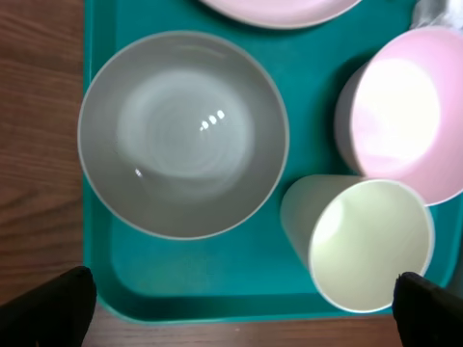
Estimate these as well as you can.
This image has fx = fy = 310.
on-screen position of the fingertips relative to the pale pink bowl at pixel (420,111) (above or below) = Below.
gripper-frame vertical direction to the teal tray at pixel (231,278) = Down.
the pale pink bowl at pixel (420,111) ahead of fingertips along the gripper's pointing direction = 183 mm.
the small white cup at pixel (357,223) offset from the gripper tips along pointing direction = 124 mm.
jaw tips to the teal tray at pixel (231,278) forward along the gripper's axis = 116 mm.
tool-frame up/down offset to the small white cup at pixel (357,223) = Down: 64 mm.
